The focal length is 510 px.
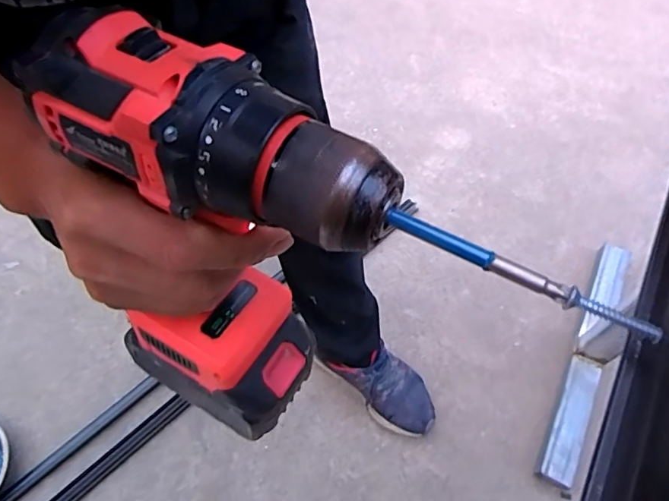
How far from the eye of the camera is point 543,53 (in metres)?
1.363

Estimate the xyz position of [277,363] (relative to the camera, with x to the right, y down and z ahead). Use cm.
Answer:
(-3.6, 7.1, 32.1)

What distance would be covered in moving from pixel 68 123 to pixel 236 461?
86.2cm

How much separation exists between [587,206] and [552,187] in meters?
0.086

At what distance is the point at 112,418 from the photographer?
0.977 metres

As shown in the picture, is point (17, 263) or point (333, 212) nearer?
point (333, 212)

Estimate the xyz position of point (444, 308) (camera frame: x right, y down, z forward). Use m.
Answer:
(0.230, 0.121, 1.066)

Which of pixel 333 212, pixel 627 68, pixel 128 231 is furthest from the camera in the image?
pixel 627 68

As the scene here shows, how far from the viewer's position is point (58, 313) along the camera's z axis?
1075 mm

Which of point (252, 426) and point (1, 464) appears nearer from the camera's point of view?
point (252, 426)

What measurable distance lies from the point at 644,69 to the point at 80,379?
1.566 meters

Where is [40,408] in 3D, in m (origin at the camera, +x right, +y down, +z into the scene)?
(-0.562, 0.303, 0.977)

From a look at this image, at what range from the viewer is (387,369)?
922 mm

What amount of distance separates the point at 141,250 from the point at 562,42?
147.1 centimetres

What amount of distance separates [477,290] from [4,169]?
949 mm

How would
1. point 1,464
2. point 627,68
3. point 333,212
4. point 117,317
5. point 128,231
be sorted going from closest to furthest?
1. point 333,212
2. point 128,231
3. point 1,464
4. point 117,317
5. point 627,68

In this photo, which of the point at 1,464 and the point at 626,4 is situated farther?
the point at 626,4

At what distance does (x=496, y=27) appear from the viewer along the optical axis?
143.7cm

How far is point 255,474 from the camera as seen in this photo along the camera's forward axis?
0.919m

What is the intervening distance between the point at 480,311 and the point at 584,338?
0.201 meters

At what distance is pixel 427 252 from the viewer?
1.132 metres

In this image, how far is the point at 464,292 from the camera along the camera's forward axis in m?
1.086

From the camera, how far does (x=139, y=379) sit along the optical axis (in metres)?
1.015
